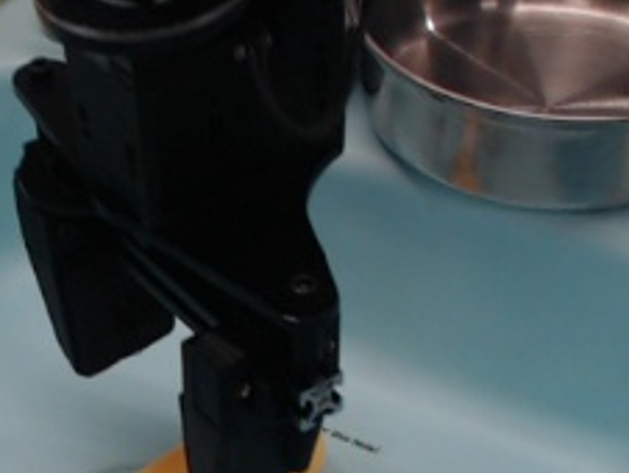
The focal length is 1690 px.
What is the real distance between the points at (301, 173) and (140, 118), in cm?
4.0
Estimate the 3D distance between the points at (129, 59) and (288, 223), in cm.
4.5
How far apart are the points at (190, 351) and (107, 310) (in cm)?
6.6
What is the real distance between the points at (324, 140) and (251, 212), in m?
0.024
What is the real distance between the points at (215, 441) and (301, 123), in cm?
6.3
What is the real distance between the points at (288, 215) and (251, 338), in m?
0.024
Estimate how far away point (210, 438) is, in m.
0.330
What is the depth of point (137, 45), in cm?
28.6
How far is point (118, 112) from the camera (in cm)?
30.6
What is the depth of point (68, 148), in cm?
33.7
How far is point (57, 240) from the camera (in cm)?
36.0
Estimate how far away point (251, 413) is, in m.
0.323
